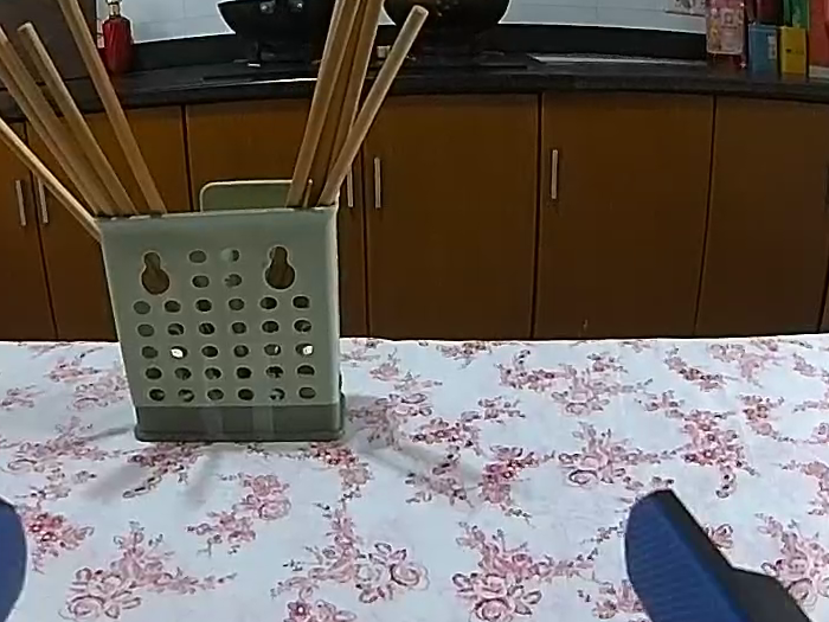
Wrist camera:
Was the camera aimed too far left to have the pale green perforated utensil holder at 222,295 centred? -> No.
Is a right pan the correct fix for the pale green perforated utensil holder at 222,295 being off-centre? -> No.
